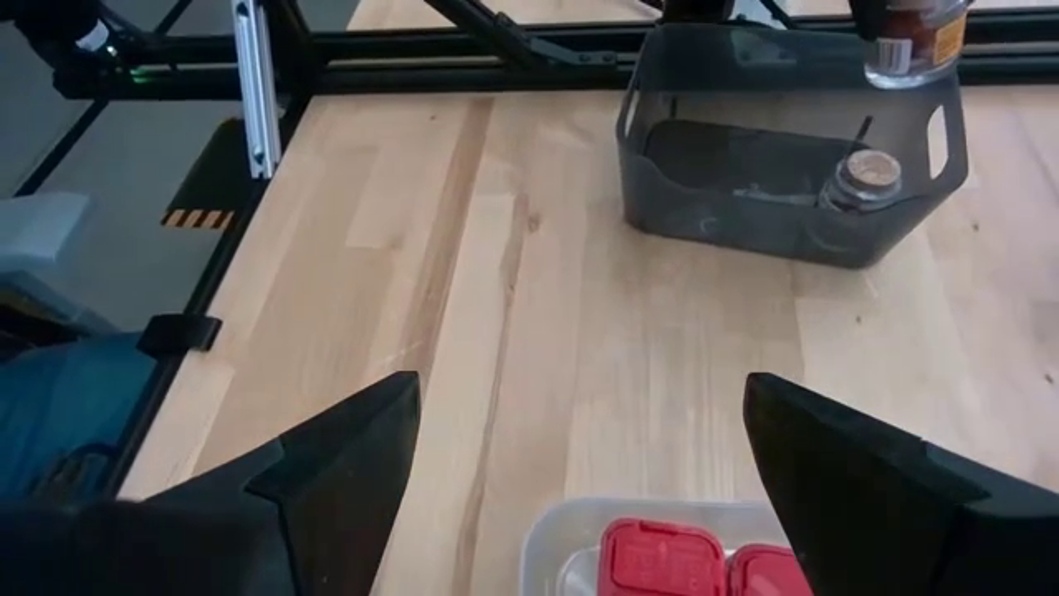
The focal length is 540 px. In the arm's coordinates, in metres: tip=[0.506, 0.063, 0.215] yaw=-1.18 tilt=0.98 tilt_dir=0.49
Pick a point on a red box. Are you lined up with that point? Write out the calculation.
Red box: at (659, 557)
Where the gripper would land, going straight down: (605, 529)
Gap right in the picture ≈ 0.020 m
Gap up in the picture ≈ -0.012 m
Picture right, in the arm's axes = (cos(yaw), sin(yaw)) = (cos(-1.18), sin(-1.18)) = (0.381, -0.925)
Picture up, in the arm's axes = (-sin(yaw), cos(yaw)) = (0.925, 0.381)
Move = gap right × picture right + gap up × picture up = 0.020 × (0.381, -0.925) + (-0.012) × (0.925, 0.381) = (-0.003, -0.023) m
Goal = tip + move = (0.506, 0.063) + (-0.003, -0.023) = (0.503, 0.040) m
Length of the move = √((-0.003)² + (-0.023)²) = 0.023 m
Lined up (within 0.02 m)? 0.023 ≥ 0.02, so no
